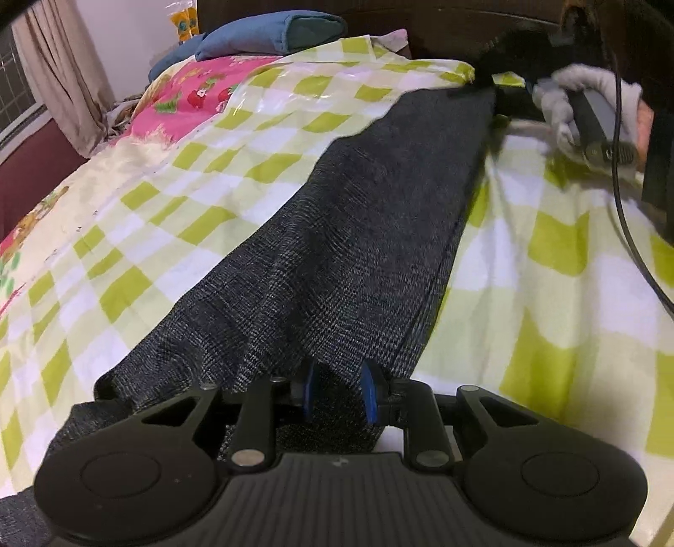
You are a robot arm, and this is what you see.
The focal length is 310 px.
Question: Where in the image do you see the pink printed cloth, and how far from the camera (in cm)?
Answer: 190,96, 54 centimetres

